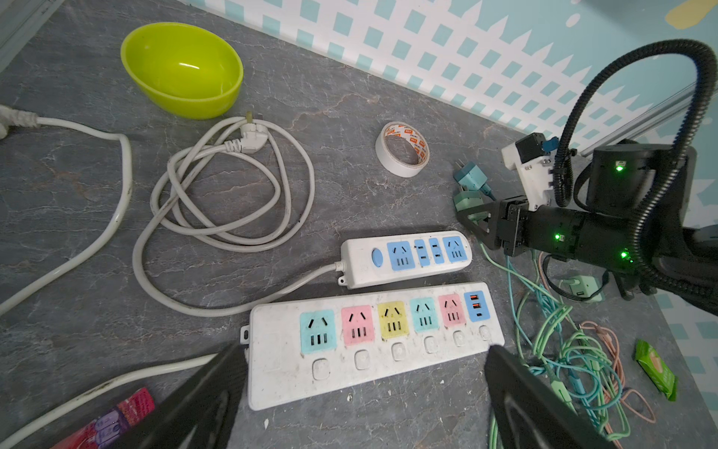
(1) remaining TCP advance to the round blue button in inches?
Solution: 7.2 inches
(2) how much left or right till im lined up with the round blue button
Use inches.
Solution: 0.7 inches to the right
